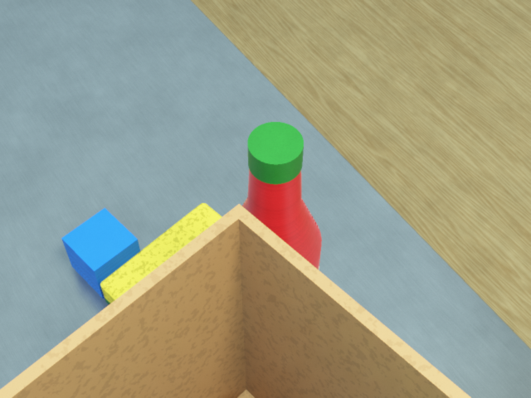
**Question:** How distant is pixel [298, 64] from the block at [99, 248]? (Unit: mm)
**Answer:** 1575

**Question:** How distant is pixel [50, 38] from pixel [293, 390]? (Unit: mm)
**Answer:** 482

**Question:** How distant is pixel [444, 69] from pixel [370, 190]? (Unit: mm)
**Answer:** 1502

**Question:** How distant is pixel [304, 174] from pixel [231, 196]? (Unit: mm)
**Answer:** 69

